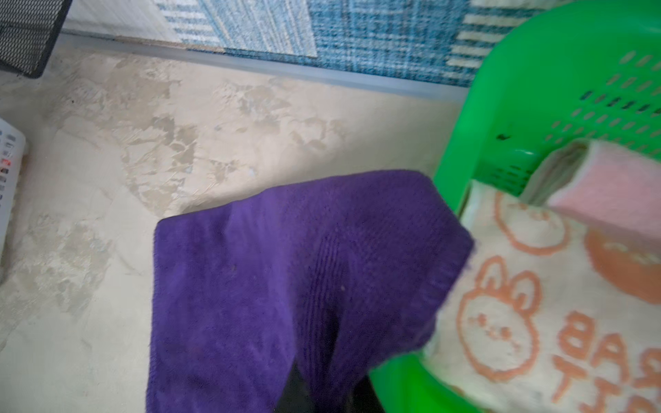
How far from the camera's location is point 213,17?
0.876 feet

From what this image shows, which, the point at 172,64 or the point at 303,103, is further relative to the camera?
the point at 172,64

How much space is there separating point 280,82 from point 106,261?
0.867 feet

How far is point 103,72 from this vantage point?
32.1 cm

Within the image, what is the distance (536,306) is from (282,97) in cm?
27.0

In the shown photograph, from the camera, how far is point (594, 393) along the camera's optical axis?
0.415ft

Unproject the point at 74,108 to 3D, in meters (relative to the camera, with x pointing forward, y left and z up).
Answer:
(0.315, 0.342, 0.120)

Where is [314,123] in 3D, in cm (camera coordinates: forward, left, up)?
(24.4, 1.3, 7.8)

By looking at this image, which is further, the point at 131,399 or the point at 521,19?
the point at 131,399

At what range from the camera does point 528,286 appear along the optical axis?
14.2cm

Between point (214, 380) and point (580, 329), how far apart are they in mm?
262

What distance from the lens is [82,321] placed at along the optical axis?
0.789 ft

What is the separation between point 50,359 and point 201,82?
0.319m

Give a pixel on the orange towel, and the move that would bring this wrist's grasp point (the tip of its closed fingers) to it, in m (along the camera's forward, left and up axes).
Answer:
(518, 304), offset (0.047, -0.118, -0.007)

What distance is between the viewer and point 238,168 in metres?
0.248

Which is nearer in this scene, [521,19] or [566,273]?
[566,273]

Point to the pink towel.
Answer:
[615,200]

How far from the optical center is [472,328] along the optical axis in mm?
139

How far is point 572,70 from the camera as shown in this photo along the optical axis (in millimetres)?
133
